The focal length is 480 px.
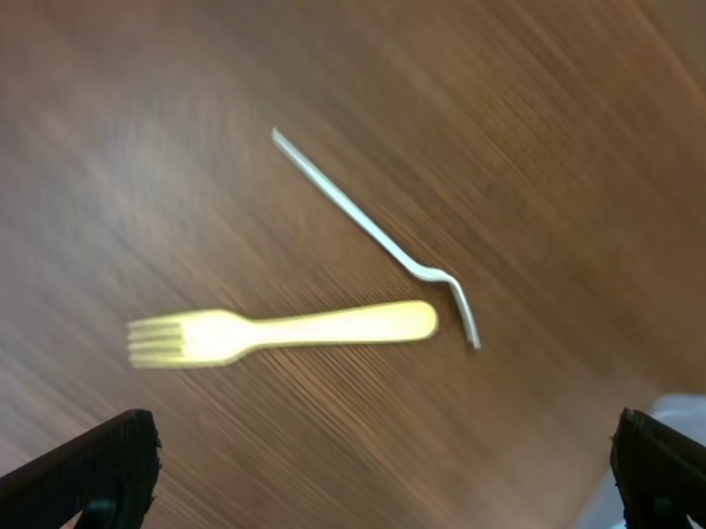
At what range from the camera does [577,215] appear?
1.030 ft

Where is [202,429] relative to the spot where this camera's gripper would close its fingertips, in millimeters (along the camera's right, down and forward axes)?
(-82, 50, 151)

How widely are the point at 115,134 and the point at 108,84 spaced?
27 millimetres

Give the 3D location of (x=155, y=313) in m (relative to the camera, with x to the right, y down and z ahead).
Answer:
(-0.099, 0.025, 0.248)

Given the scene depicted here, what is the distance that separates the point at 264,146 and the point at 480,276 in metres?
0.150

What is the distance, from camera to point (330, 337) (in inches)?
10.42

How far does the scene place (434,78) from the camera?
30.1cm

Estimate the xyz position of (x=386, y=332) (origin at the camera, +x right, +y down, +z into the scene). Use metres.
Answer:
(0.019, 0.039, 0.271)

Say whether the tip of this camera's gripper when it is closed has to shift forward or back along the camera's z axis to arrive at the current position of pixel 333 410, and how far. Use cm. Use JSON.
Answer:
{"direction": "forward", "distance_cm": 16.7}

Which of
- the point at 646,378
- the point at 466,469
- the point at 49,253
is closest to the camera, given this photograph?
the point at 49,253

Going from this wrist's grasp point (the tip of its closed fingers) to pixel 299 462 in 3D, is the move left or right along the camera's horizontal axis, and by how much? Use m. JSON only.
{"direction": "left", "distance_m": 0.034}

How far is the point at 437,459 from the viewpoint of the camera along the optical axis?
0.894 feet

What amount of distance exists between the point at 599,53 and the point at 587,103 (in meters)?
0.043

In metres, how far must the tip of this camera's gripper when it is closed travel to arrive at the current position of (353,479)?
0.185

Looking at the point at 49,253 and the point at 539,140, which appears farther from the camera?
the point at 539,140

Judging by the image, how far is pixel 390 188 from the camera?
0.285 meters

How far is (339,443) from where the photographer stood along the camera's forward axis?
261mm

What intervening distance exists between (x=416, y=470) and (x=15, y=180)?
25.6cm

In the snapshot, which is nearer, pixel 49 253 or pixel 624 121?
pixel 49 253

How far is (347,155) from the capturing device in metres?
0.282

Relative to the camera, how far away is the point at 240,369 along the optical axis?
0.254 m

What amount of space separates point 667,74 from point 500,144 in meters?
0.165

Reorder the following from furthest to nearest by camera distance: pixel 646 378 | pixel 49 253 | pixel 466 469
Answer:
1. pixel 646 378
2. pixel 466 469
3. pixel 49 253

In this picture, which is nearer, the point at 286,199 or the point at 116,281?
the point at 116,281

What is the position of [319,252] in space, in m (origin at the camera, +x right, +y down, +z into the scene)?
(-0.018, -0.007, 0.271)

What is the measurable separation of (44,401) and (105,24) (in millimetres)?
194

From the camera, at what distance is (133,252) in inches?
9.81
